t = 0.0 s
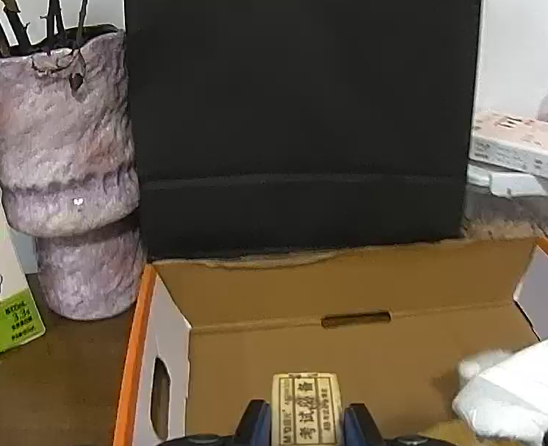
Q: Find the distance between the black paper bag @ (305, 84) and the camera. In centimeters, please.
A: Roughly 38.1 cm from the viewpoint.
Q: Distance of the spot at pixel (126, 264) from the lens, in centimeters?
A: Approximately 46.8 cm.
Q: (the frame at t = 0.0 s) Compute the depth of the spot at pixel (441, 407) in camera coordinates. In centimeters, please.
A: Its depth is about 35.7 cm.
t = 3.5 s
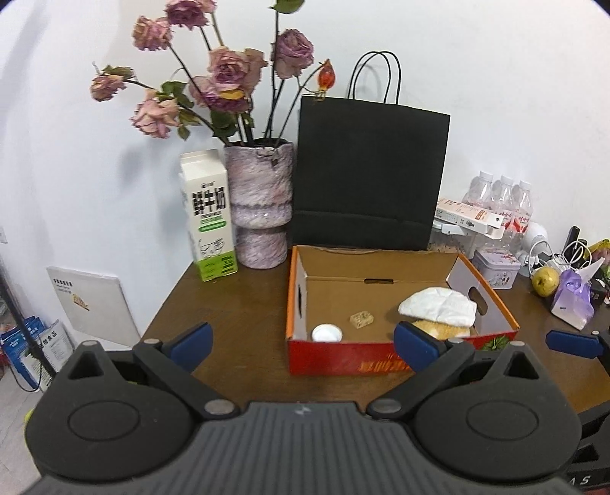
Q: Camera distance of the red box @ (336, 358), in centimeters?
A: 31.5 cm, roughly.
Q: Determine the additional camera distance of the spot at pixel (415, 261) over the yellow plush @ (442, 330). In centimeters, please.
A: 17.2 cm behind.
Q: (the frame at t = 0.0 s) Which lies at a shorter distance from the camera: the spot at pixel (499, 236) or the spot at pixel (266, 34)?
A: The closer one is the spot at pixel (266, 34).
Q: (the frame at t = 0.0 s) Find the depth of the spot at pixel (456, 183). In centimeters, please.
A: Approximately 40.6 cm.
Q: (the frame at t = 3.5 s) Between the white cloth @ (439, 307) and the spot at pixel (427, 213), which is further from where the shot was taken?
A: The spot at pixel (427, 213) sits farther back.
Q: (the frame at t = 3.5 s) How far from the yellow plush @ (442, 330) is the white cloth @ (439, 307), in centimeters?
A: Close to 4.4 cm.
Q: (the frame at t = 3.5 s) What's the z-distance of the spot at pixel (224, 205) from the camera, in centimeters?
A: Approximately 47.1 cm.
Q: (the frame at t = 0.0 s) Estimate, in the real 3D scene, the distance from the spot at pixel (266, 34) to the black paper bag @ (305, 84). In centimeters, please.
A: That's roughly 4.5 cm.
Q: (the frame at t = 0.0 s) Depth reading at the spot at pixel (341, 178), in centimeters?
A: 41.1 cm.
